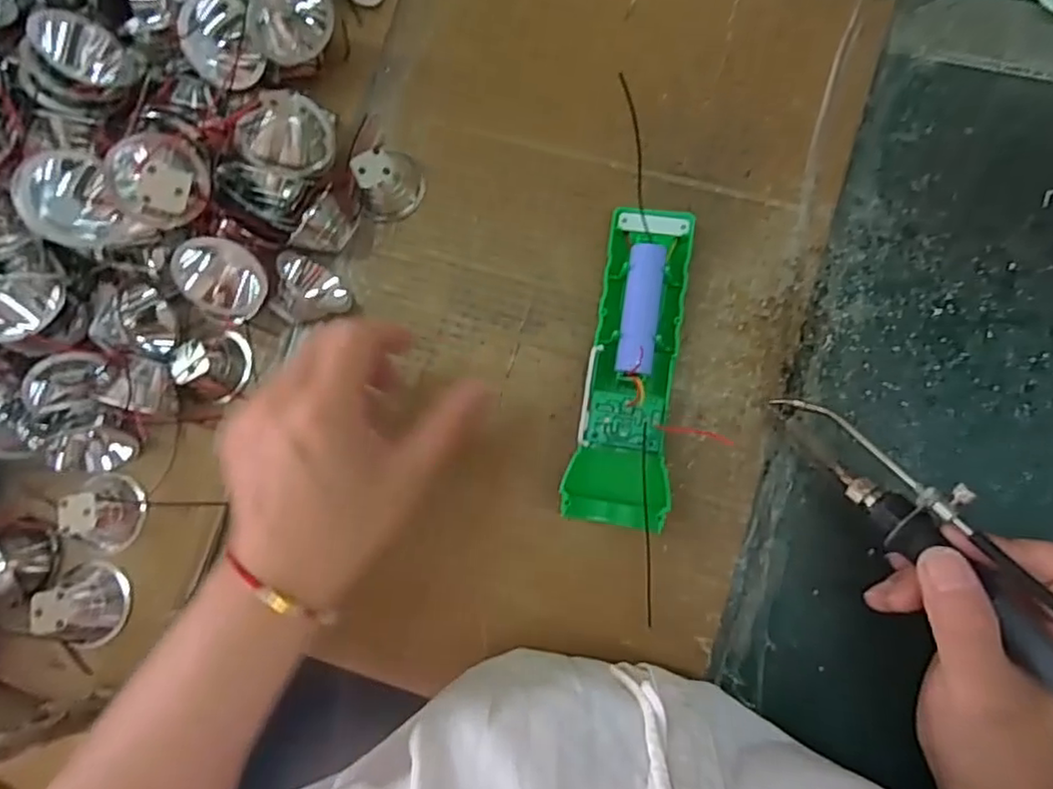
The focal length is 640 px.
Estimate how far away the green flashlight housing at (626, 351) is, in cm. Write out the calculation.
Opposite edges: (638, 209), (610, 526)
Real size ~ 16.0 cm
Apparent size = sqrt((638 - 610)**2 + (526 - 209)**2) = 318 px
Distance = focal length * real size / apparent size = 640 * 16.0 / 318 = 32.2 cm
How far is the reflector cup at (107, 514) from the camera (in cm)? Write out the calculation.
Opposite edges: (54, 513), (147, 513)
Real size ~ 4.9 cm
Apparent size = 147 - 54 = 93 px
Distance = focal length * real size / apparent size = 640 * 4.9 / 93 = 33.7 cm
